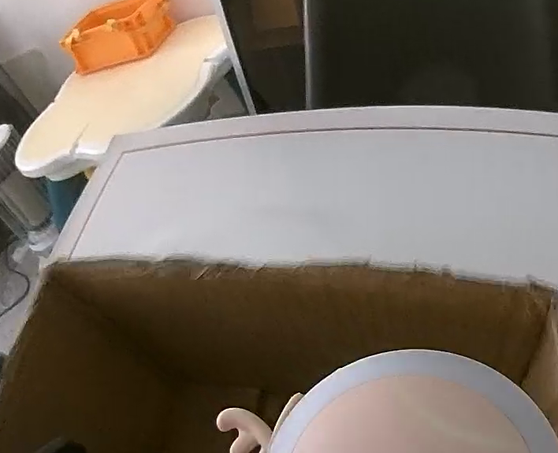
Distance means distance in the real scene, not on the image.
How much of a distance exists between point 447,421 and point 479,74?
0.701 metres

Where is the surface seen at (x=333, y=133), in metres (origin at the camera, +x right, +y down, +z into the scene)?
(0.049, -0.090, 0.465)

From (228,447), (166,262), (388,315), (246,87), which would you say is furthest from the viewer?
(246,87)

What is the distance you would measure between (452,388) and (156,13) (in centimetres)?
141.9

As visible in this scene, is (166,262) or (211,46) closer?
(166,262)

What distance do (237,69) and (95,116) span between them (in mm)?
371

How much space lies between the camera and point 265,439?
11.0cm

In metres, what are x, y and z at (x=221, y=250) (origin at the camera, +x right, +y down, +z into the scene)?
(-0.048, 0.018, 0.407)

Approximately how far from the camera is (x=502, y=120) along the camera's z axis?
0.424m

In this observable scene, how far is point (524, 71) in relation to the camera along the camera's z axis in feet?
2.132

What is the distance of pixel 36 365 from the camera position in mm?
207

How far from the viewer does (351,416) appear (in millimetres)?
93

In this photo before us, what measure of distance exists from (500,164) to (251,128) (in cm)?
25.0

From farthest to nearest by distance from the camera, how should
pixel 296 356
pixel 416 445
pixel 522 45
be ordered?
pixel 522 45, pixel 296 356, pixel 416 445

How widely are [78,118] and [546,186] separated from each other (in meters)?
1.156

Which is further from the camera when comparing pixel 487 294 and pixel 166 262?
pixel 166 262

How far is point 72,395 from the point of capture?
0.750 ft

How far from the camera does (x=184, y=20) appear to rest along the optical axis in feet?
4.646

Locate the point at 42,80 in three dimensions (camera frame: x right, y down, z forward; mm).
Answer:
(-946, -606, 1694)

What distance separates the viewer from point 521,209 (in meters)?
0.353

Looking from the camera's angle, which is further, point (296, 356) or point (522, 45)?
point (522, 45)

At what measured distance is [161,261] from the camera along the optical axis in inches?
8.08

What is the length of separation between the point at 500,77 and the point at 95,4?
1313 millimetres
